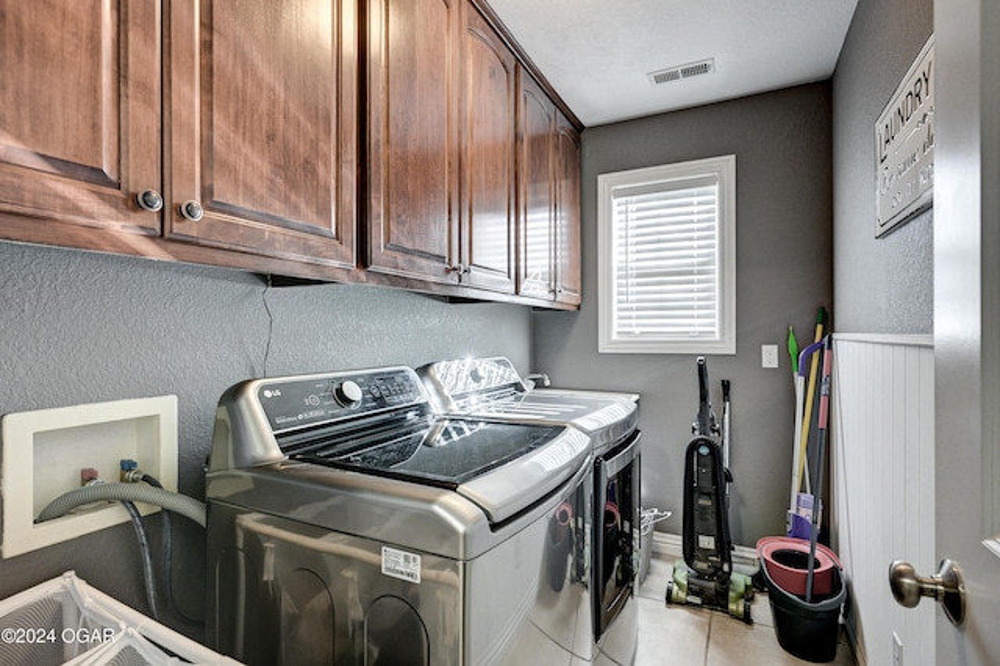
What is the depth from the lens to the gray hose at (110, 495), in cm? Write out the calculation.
Opposite edges: (48, 503), (206, 508)
Actual span parallel to the image plane ≈ 31.9 cm
Span in pixels = √((206 − 48)² + (508 − 503)²) = 158 px
Focal length ≈ 500 px
Distance = focal length × actual span ÷ span in pixels = 500 × 31.9 ÷ 158 = 100.9 cm
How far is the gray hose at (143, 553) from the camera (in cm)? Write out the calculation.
Opposite edges: (130, 500), (159, 618)
Actual span parallel to the image plane ≈ 26.4 cm
Span in pixels = √((159 − 130)² + (618 − 500)²) = 122 px
Distance = focal length × actual span ÷ span in pixels = 500 × 26.4 ÷ 122 = 108.2 cm
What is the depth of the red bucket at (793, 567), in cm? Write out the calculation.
Opposite edges: (756, 545), (842, 568)
Actual span parallel to the image plane ≈ 36.0 cm
Span in pixels = √((842 − 756)² + (568 − 545)²) = 89 px
Distance = focal length × actual span ÷ span in pixels = 500 × 36.0 ÷ 89 = 202.2 cm
